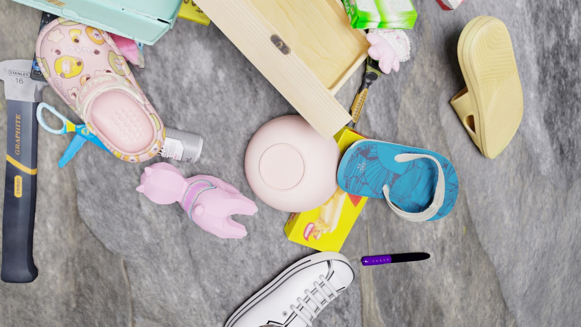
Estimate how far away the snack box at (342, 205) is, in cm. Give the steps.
Edge pixels: (367, 136), (306, 246)
Actual span across the line of sight ≈ 20.3 cm
Apparent span = √((367 − 306)² + (246 − 136)²) = 126 px
Focal length ≈ 420 px
Distance = focal length × actual span ÷ apparent span = 420 × 20.3 ÷ 126 = 67.7 cm
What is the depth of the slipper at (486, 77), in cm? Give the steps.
Edge pixels: (469, 21), (498, 154)
Actual span across the line of sight ≈ 22.5 cm
Apparent span = √((498 − 469)² + (154 − 21)²) = 136 px
Distance = focal length × actual span ÷ apparent span = 420 × 22.5 ÷ 136 = 69.5 cm
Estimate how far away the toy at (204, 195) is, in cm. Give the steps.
Edge pixels: (140, 178), (246, 231)
Actual span across the line of sight ≈ 17.0 cm
Apparent span = √((246 − 140)² + (231 − 178)²) = 119 px
Distance = focal length × actual span ÷ apparent span = 420 × 17.0 ÷ 119 = 60.0 cm
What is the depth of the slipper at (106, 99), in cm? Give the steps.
Edge pixels: (51, 21), (153, 157)
Actual span across the line of sight ≈ 20.6 cm
Apparent span = √((153 − 51)² + (157 − 21)²) = 170 px
Distance = focal length × actual span ÷ apparent span = 420 × 20.6 ÷ 170 = 50.9 cm
